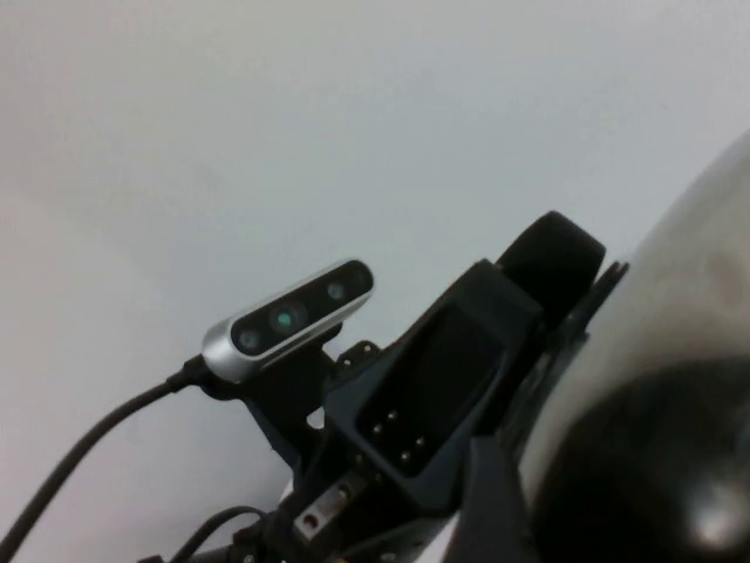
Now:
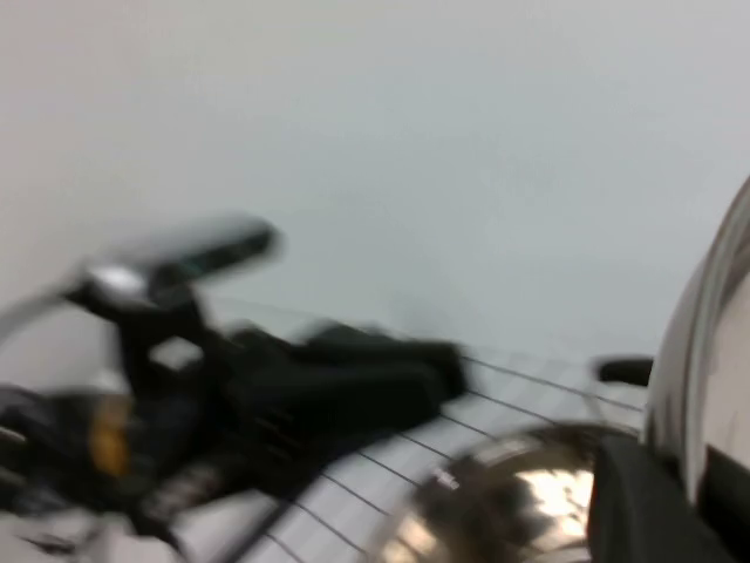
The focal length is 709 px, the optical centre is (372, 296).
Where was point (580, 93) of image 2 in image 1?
[588, 23]
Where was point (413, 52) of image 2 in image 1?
[422, 56]
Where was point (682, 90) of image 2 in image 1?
out of view
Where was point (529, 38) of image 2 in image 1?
out of view
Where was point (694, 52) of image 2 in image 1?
out of view
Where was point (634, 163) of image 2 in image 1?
[668, 67]
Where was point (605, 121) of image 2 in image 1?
[622, 39]
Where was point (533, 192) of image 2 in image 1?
[586, 137]
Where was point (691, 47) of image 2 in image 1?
out of view
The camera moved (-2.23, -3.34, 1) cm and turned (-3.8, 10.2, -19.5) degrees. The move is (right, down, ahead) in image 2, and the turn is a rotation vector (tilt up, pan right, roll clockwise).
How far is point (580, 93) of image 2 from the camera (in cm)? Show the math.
Match in image 1: (588, 23)
Lens distortion: small
Without the rotation = (588, 23) rotated by (3.8, -10.2, 19.5) degrees = (545, 49)
Disparity in y = 49 - 93 = -44 px
Pixels from centre = 49 - 296 = -247 px
Depth = (focal length * move down - pixels from centre * move ahead) / disparity = (709 * (-3.34) - (-247) * 1) / (-44) = (-2368.06 - (-247)) / (-44) = -2121.06 / (-44) = 48.2 cm
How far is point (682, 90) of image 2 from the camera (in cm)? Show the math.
Match in image 1: out of view, so can't triangulate
Depth ~ 42.4 cm
